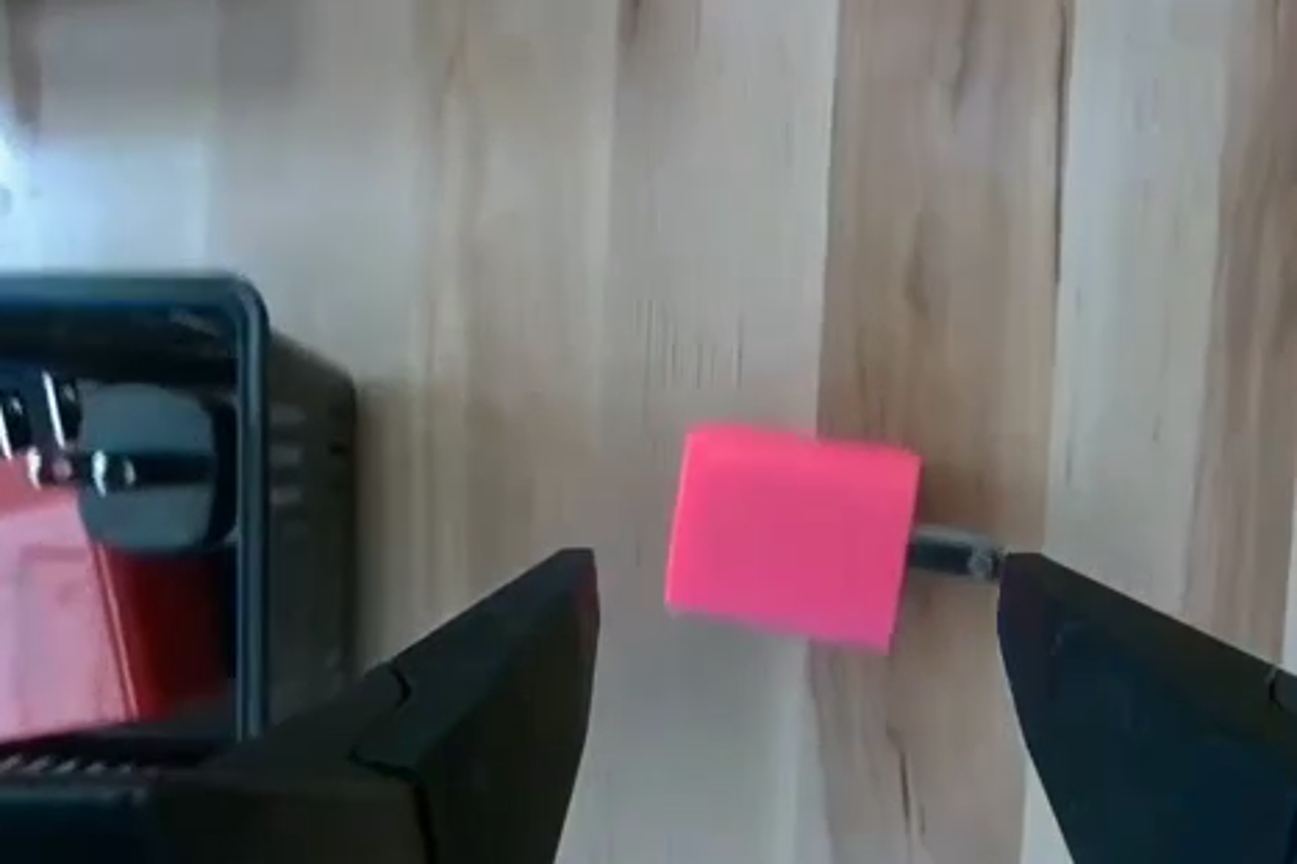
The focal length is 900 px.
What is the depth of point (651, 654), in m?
0.19
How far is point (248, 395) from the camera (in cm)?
14.5
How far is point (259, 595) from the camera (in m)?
0.15
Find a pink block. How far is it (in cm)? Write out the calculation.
Position in the image: (792, 526)
Edges: (677, 517), (907, 552)
Apparent size = √((907 - 677)² + (552 - 517)²) = 233 px
Physical size ≈ 3.8 cm
Distance = focal length × physical size / apparent size = 900 × 3.8 / 233 = 14.7 cm
